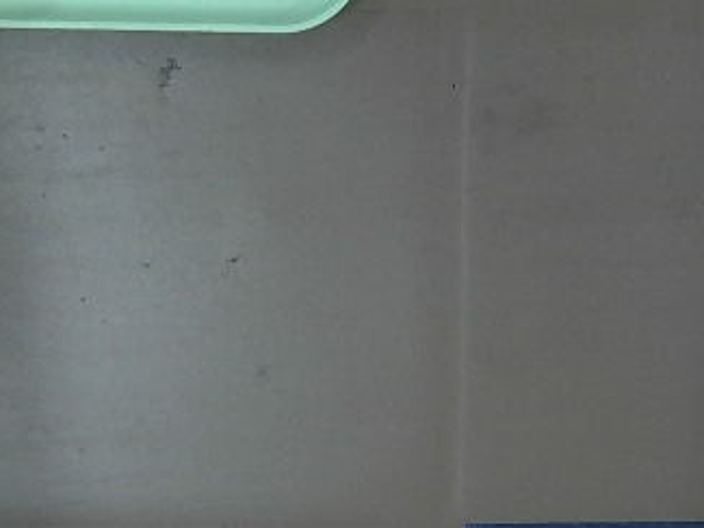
**Question:** What distance separates the surface at 601,11 from the camera? (Unit: cm)
**Answer:** 39.9 centimetres

**Question:** The surface at 109,295 is how far from the surface at 488,412? (Unit: cm)
**Answer:** 17.3 centimetres

**Question:** please estimate depth for the surface at 109,295
(Unit: cm)
**Answer:** 43.9 centimetres

**Question:** What's the camera's distance to the surface at 31,490? (Unit: cm)
**Answer:** 46.6 centimetres

**Question:** Find the distance between the surface at 241,178 and the surface at 9,172. (Unit: cm)
**Answer:** 9.6 centimetres

